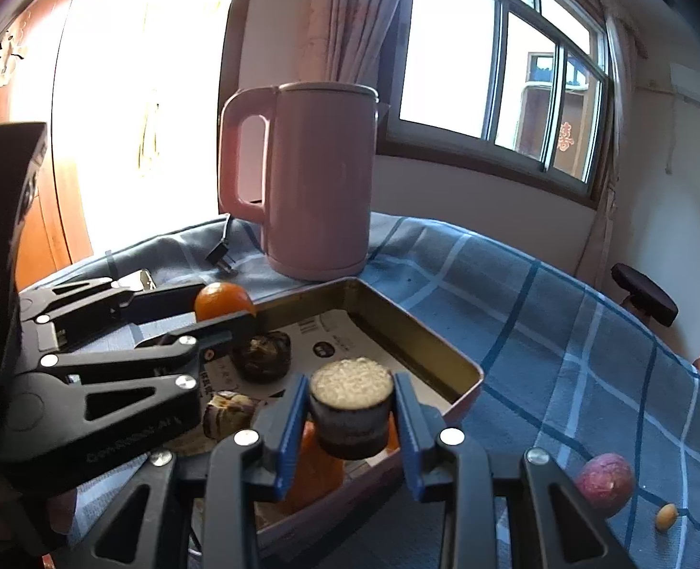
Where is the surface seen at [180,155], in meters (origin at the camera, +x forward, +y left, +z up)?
(0.966, 0.682, 0.541)

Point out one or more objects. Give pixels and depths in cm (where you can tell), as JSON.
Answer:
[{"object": "dark round cake", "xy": [263, 356], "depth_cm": 19.4}, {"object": "purple fruit", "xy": [605, 483]}]

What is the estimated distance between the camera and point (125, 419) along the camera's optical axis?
5.8 centimetres

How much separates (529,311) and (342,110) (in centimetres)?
29.8

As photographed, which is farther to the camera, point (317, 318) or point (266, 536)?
point (317, 318)

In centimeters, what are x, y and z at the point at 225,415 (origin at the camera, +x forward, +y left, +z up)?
(14.1, 7.0, -7.2)

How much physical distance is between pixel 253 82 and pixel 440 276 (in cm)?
89.9

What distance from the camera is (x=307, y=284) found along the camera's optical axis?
336mm

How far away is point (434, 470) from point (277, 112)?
1.091 ft

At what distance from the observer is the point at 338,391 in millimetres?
103

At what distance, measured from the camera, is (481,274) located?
0.334 m

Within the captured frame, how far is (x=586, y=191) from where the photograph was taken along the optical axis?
154.9 centimetres

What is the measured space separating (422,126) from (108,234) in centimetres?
148.6

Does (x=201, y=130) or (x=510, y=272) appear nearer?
(x=510, y=272)

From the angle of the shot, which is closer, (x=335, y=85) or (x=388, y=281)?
(x=335, y=85)

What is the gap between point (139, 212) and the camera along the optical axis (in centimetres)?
107.7

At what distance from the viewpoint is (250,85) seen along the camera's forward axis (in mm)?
773

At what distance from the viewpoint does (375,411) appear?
97mm
